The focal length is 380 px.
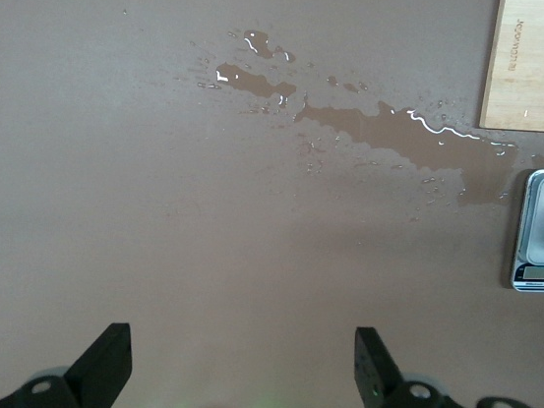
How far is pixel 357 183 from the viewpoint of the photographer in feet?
1.997

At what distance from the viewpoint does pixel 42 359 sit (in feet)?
2.187

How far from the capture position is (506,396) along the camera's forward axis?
2.283ft

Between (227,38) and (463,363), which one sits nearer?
(227,38)

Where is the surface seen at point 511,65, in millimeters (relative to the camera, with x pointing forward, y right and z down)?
(562, 353, -205)

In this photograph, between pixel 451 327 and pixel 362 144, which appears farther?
pixel 451 327

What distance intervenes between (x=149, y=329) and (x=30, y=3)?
540 millimetres

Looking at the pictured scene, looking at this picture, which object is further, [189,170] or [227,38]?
[189,170]

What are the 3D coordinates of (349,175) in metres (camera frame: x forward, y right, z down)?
(0.606, 0.123, -0.045)

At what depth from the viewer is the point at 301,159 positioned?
599mm

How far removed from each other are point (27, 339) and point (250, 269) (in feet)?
1.361

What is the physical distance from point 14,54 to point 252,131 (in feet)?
1.221

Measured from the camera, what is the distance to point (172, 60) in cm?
56.5

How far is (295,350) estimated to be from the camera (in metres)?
0.670

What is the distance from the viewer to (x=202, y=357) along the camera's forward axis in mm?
670

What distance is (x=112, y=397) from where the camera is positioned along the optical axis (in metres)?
0.132

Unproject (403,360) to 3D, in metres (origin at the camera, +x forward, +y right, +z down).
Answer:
(0.677, 0.234, 0.278)

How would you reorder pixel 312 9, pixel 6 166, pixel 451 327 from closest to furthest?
pixel 312 9
pixel 6 166
pixel 451 327

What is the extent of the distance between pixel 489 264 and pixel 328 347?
30.8 cm

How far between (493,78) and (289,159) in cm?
32.6

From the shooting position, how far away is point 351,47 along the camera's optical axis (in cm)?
56.4

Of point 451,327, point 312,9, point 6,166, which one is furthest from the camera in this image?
point 451,327

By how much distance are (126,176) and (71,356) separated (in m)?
0.344
